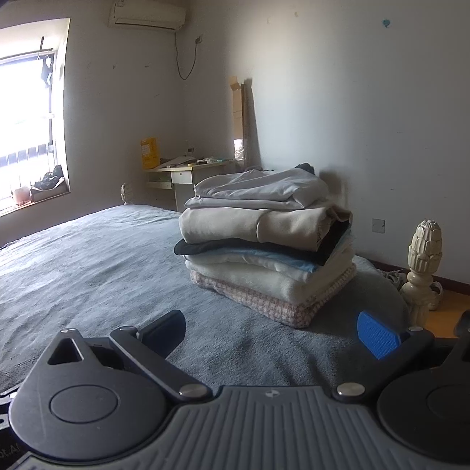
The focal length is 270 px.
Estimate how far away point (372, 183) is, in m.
1.488
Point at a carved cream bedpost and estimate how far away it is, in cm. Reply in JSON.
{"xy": [424, 255], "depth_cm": 52.6}
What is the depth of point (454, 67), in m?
0.929
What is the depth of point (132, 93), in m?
1.900
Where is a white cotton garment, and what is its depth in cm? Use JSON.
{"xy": [293, 188], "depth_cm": 38.8}
